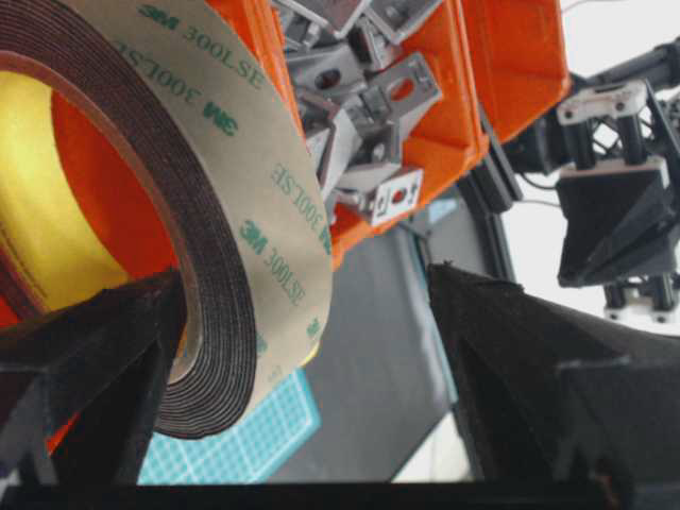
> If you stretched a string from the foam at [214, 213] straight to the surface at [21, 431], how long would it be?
0.05m
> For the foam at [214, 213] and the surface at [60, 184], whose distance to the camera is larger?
the surface at [60, 184]
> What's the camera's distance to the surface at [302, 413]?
0.62m
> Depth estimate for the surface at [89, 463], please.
0.12m
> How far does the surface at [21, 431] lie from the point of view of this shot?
0.09m
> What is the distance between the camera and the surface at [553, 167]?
0.65m
